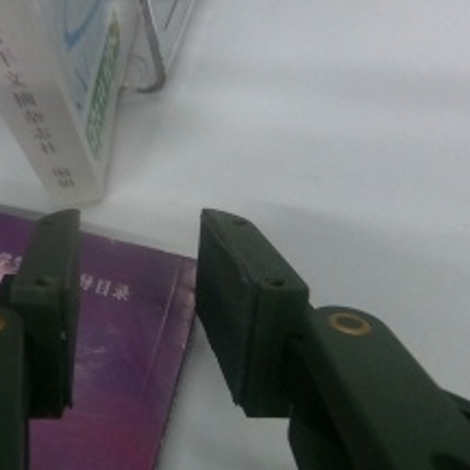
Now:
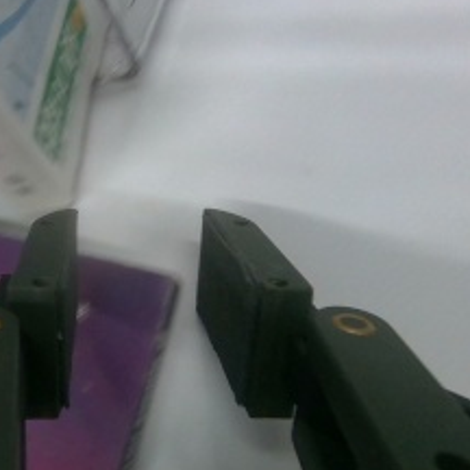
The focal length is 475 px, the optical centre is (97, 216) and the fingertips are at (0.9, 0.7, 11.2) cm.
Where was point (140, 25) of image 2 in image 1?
[169, 45]
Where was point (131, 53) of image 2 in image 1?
[161, 68]
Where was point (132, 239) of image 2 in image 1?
[159, 230]
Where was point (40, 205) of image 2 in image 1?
[78, 197]
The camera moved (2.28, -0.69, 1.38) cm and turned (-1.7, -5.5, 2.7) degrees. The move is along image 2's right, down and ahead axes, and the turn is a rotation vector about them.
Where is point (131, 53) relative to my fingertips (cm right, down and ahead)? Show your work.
In image 1: (161, 68)
Lens distortion: small
Corrected for the turn = (161, 68) rotated by (1.7, 5.5, -2.7) degrees = (201, 46)
Shift in x = 201 - 131 = 70 px
Pixels from centre = 201 - 97 = 104 px
Depth = (focal length * move right - pixels from centre * move ahead) / shift = (475 * 2.28 - 104 * 1.38) / 70 = (1083 - 143.52) / 70 = 939.48 / 70 = 13.4 cm
Right of the camera = (x - centre x) * depth / focal length = (131 - 97) * 13.4 / 475 = 1.0 cm
Down from the camera = (y - centre y) * depth / focal length = (53 - 216) * 13.4 / 475 = -4.6 cm
From the fingertips = (right, down, depth) - fingertips = (1.0, -4.6, 13.4) - (0.9, 0.7, 11.2) = (0.1, -5.3, 2.2) cm
Would the fingertips close on that exact spot? no
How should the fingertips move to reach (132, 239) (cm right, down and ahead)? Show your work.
In image 1: (159, 230)
Lens distortion: small
Corrected for the turn = (159, 230) rotated by (1.7, 5.5, -2.7) degrees = (206, 212)
Shift in x = 206 - 132 = 74 px
Pixels from centre = 206 - 97 = 109 px
Depth = (focal length * move right - pixels from centre * move ahead) / shift = (475 * 2.28 - 109 * 1.38) / 74 = (1083 - 150.42) / 74 = 932.58 / 74 = 12.6 cm
Right of the camera = (x - centre x) * depth / focal length = (132 - 97) * 12.6 / 475 = 0.9 cm
Down from the camera = (y - centre y) * depth / focal length = (239 - 216) * 12.6 / 475 = 0.6 cm
From the fingertips = (right, down, depth) - fingertips = (0.9, 0.6, 12.6) - (0.9, 0.7, 11.2) = (0.0, -0.1, 1.4) cm
Would the fingertips close on that exact spot? maybe
